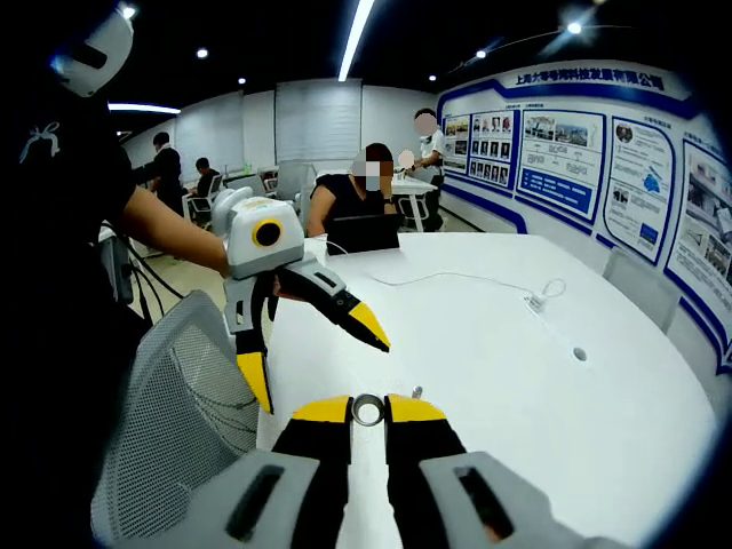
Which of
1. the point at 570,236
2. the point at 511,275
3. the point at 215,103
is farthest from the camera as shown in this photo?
the point at 215,103

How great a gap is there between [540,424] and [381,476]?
0.783ft

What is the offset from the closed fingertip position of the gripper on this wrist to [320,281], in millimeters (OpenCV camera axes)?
(-50, -63, 95)

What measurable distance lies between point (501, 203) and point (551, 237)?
3.177ft

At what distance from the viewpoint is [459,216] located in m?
3.950

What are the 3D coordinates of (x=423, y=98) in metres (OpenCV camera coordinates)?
(1.073, -3.707, 3.711)

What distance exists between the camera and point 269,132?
3530 mm

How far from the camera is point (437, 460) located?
5.2 cm

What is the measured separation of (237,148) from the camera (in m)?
3.516

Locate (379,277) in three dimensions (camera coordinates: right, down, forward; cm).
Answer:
(2.2, -1.5, 60.1)

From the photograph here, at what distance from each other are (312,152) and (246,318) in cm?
460.3

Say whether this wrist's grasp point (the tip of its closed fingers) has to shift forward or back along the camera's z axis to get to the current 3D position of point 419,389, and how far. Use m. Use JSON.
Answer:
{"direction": "forward", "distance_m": 0.135}

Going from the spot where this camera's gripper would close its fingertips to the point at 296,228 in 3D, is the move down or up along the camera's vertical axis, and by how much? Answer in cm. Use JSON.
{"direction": "up", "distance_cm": 11.2}

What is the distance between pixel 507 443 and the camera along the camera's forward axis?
0.751 feet

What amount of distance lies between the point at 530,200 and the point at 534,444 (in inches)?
110.05

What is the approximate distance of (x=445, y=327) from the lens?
439mm

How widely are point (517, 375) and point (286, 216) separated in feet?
1.328

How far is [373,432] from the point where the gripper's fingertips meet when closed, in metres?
0.186

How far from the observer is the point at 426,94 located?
12.025 feet

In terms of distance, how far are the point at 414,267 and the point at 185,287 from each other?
2.359 meters

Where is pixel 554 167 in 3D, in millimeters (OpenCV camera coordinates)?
(1873, -1181, 1706)

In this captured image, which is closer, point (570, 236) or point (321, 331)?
point (321, 331)

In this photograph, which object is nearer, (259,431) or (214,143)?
(259,431)

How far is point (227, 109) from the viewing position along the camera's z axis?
305.6 cm

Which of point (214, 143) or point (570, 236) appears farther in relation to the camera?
point (214, 143)

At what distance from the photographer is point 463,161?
338.8 cm

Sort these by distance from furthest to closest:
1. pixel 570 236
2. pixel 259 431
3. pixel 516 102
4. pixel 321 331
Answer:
pixel 516 102 → pixel 570 236 → pixel 321 331 → pixel 259 431
